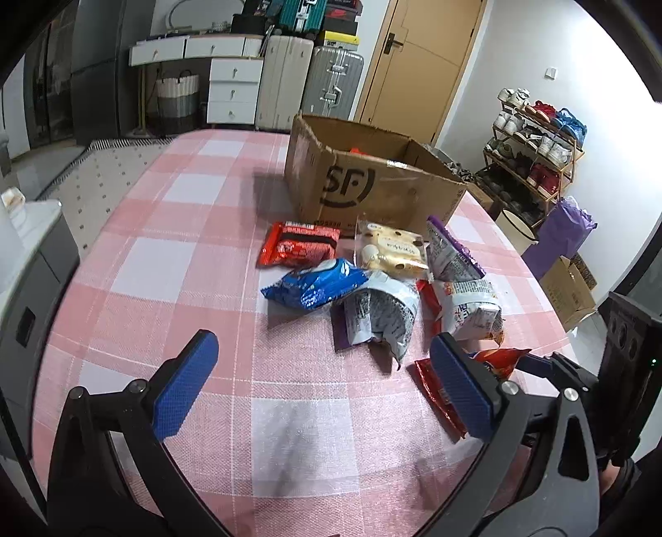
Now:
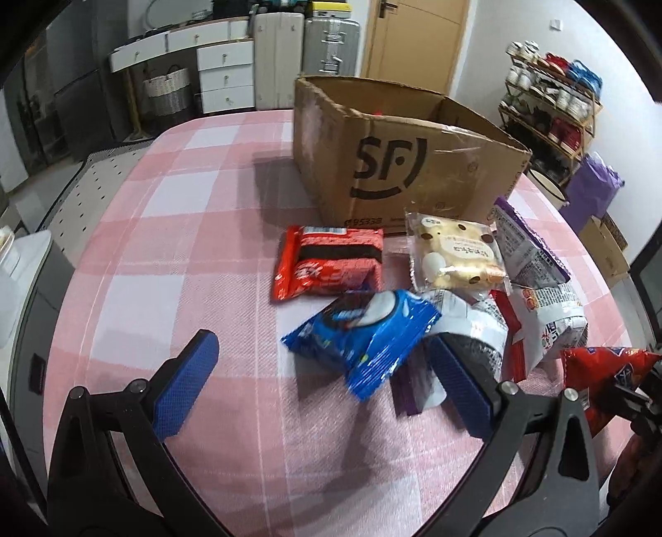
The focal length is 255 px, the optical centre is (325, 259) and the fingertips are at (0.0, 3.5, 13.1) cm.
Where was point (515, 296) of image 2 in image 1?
[436, 285]
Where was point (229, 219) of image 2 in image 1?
[232, 212]
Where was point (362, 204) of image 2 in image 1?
[327, 210]
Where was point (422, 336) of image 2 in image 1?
[353, 287]
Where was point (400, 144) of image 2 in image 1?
[356, 172]
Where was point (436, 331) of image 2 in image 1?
[363, 287]
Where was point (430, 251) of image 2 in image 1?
[368, 244]
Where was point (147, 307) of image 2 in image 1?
[165, 260]
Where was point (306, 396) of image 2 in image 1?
[273, 327]
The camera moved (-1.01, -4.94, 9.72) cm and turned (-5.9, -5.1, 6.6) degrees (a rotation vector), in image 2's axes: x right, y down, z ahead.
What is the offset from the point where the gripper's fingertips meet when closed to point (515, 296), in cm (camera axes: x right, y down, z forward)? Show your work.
Same point in image 1: (436, 285)
Lens distortion: too large to triangulate
Estimated depth: about 19.6 cm
Right of the camera: about 18.7 cm
Down from the camera: about 3.7 cm
Offset = (right, down, depth) - fingertips = (18.7, 3.7, 19.6) - (0.0, 3.5, 13.1) = (18.7, 0.2, 6.5) cm
Would closing now pinch that exact spot? no
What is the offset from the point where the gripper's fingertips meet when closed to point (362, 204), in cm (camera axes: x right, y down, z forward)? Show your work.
Same point in image 1: (327, 210)
Lens distortion: small
With the camera's turn undone = (327, 210) rotated by (5.9, 5.1, -6.6) degrees = (343, 181)
Parallax in y = 181 - 204 = -23 px
Pixels from centre = 181 - 259 = -78 px
Depth = (focal length * move down - pixels from centre * move ahead) / parallax = (255 * (-4.94) - (-78) * 9.72) / (-23) = (-1259.7 - (-758.16)) / (-23) = -501.54 / (-23) = 21.8 cm
Right of the camera: about 3.3 cm
Down from the camera: about -4.9 cm
Offset = (right, down, depth) - fingertips = (3.3, -4.9, 21.8) - (0.0, 3.5, 13.1) = (3.3, -8.4, 8.7) cm
Would closing now pinch that exact spot? no
